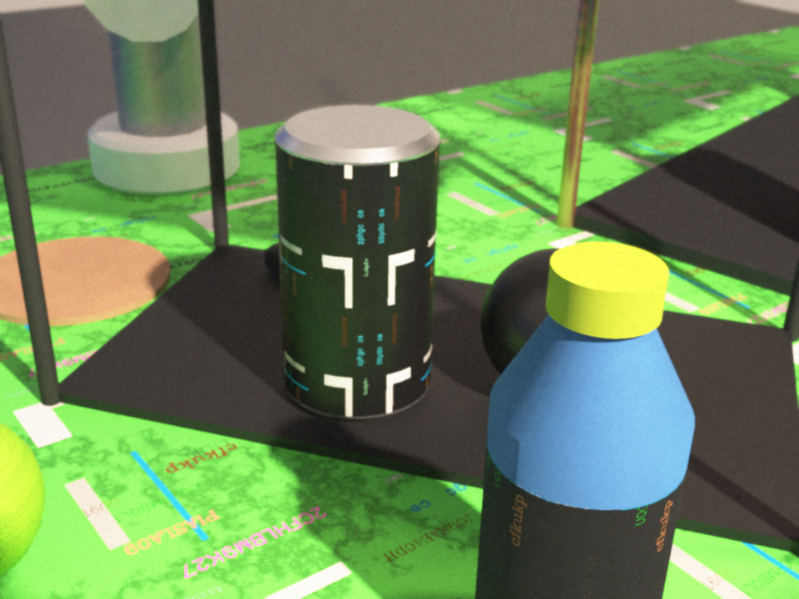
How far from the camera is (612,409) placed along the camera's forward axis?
252 millimetres

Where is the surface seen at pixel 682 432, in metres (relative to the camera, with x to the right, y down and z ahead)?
(0.074, 0.035, 0.261)

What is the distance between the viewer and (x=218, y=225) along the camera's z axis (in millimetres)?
582

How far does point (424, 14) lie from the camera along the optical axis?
4.68 m

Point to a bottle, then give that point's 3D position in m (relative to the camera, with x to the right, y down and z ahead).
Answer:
(587, 439), at (0.047, 0.035, 0.252)

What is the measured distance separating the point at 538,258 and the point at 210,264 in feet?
0.71

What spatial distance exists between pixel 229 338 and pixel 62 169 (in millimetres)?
294

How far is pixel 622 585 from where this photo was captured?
27.1 cm

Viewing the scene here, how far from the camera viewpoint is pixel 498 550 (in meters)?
0.28

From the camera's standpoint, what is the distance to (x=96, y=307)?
51.9 centimetres

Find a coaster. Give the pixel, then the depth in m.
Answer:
(86,279), 0.547 m

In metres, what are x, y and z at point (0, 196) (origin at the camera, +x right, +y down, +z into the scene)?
(-0.265, -0.068, 0.664)

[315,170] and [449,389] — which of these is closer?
[315,170]

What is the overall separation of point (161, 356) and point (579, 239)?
0.908 feet

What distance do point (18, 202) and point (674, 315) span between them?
0.32 m

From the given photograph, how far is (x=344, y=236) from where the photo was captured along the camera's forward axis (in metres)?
0.39

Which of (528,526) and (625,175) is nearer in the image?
(528,526)

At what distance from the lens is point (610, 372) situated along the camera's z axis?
25.2 cm

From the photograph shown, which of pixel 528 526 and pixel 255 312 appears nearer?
pixel 528 526
